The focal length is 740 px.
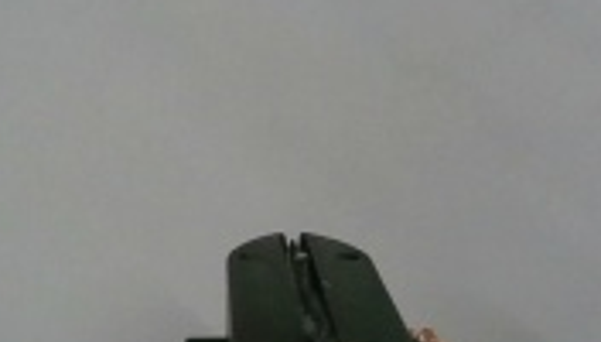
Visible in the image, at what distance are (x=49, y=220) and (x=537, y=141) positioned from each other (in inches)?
4.25

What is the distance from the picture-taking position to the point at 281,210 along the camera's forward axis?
16.0cm

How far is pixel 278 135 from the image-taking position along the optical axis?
170 millimetres

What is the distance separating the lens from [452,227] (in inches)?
6.19

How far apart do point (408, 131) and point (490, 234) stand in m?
0.030

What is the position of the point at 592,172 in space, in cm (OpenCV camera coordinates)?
(6.1, 0.1, 16.3)

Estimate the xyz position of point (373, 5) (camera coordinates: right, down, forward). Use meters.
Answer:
(0.017, -0.040, 0.189)

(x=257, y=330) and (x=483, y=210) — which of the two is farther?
(x=483, y=210)

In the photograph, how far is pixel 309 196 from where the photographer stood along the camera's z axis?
0.162 m

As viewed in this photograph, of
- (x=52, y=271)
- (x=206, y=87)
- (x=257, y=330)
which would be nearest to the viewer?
(x=257, y=330)

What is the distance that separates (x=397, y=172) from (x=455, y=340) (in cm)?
3.9

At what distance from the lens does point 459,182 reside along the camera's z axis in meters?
0.163

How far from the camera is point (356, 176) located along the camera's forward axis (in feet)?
0.539

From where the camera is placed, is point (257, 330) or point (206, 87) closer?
point (257, 330)

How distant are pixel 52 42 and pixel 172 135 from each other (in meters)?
0.043

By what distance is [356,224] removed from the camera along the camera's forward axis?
15.8 centimetres

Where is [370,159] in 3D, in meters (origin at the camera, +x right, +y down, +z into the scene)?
(0.015, -0.002, 0.167)

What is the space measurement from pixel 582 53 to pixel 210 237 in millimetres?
95

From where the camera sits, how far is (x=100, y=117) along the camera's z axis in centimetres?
17.4

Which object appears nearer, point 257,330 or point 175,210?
point 257,330

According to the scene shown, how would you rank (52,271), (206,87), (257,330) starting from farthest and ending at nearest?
(206,87) > (52,271) > (257,330)

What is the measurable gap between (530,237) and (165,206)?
0.252 ft

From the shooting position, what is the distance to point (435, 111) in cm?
17.3
